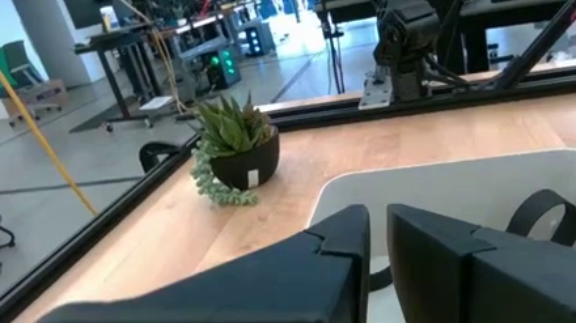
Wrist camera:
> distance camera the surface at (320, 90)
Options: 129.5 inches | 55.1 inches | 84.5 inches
129.5 inches
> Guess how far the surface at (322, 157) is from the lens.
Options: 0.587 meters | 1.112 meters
0.587 meters
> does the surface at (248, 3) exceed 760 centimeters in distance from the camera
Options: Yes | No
No
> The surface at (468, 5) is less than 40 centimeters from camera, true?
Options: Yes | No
No
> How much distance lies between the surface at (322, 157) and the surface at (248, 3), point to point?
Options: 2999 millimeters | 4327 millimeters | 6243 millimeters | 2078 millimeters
4327 millimeters
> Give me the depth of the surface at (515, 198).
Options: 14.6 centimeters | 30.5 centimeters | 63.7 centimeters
30.5 centimeters
